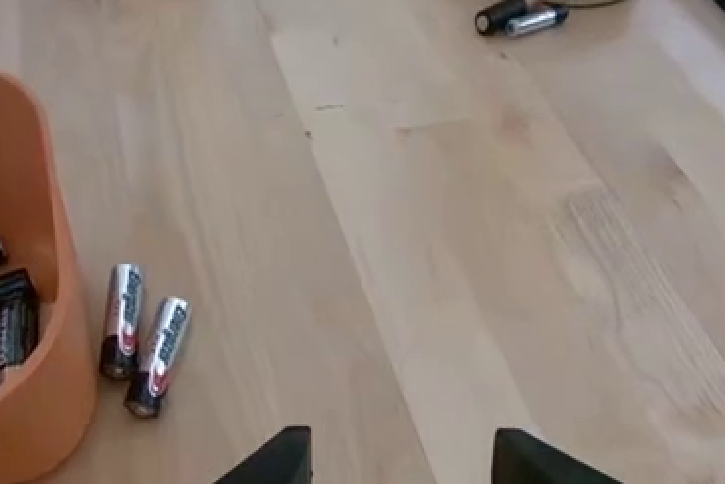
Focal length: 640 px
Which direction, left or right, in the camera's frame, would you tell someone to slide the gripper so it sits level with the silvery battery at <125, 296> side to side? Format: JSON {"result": "left"}
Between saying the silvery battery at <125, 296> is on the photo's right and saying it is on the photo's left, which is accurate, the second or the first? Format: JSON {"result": "the second"}
